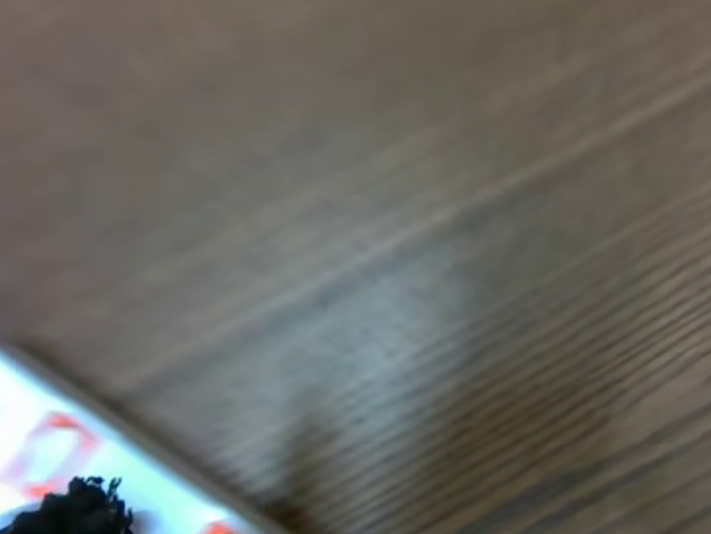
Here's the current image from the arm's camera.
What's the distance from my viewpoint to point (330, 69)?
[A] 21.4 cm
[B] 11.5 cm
A
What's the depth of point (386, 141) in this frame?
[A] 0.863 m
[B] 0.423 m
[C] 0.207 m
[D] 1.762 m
C
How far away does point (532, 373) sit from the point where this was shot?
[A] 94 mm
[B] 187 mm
B
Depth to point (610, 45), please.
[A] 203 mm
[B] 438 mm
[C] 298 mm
A
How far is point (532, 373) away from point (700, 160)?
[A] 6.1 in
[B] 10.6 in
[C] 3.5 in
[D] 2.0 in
C
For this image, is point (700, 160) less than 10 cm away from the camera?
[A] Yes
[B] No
B
